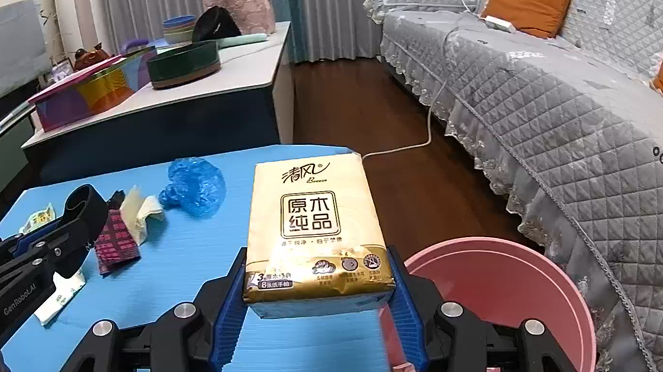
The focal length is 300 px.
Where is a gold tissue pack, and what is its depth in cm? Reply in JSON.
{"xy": [316, 258], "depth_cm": 10.3}
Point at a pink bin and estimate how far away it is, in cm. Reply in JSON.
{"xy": [502, 280], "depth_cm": 29.7}
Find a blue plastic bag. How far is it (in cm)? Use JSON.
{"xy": [196, 187], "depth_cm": 34.2}
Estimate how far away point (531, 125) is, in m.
0.495
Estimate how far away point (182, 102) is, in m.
0.393
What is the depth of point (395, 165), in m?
0.941
